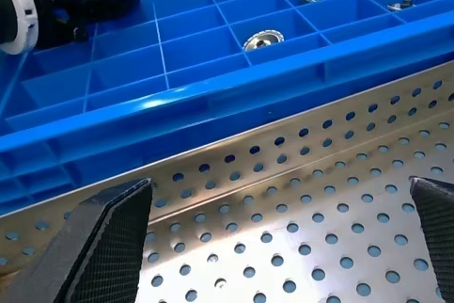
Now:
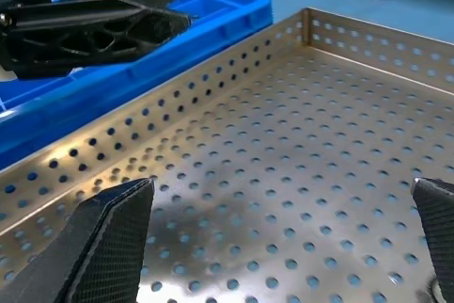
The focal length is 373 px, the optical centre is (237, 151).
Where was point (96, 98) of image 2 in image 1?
[271, 93]
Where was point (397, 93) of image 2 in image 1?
out of view
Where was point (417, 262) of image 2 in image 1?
out of view
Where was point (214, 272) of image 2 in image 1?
out of view
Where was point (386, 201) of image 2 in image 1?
out of view
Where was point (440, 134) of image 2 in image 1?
out of view
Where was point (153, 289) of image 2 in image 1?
out of view
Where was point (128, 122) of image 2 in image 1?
[302, 133]
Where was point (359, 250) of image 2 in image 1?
out of view
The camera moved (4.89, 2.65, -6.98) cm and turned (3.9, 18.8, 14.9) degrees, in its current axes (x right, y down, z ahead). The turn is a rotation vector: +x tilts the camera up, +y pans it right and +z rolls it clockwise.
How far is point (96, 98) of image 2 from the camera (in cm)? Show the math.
Same point in image 1: (271, 93)
Lens distortion: small
With the camera's turn undone = (271, 93) rotated by (-3.9, -18.8, -14.9) degrees = (135, 127)
Disparity in x = 135 − 96 = 39 px
Pixels from centre = 135 − 237 = -102 px
Depth = (focal length × move right − pixels from centre × move ahead) / disparity = (373 × 4.89 − (-102) × (-6.98)) / 39 = (1823.97 − 711.96) / 39 = 1112.01 / 39 = 28.5 cm
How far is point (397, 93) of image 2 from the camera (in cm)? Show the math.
Same point in image 1: out of view, so can't triangulate
Estimated depth ≈ 30.2 cm
